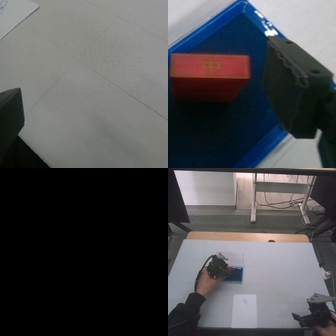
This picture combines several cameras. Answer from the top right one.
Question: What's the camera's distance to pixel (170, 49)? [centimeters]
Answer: 13.0 cm

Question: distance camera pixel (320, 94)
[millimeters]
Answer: 83 mm

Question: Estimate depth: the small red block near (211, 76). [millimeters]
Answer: 88 mm

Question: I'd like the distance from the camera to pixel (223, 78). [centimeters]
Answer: 9.0 cm

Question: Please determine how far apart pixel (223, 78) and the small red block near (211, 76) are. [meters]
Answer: 0.005 m

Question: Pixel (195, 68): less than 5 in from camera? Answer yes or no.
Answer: yes

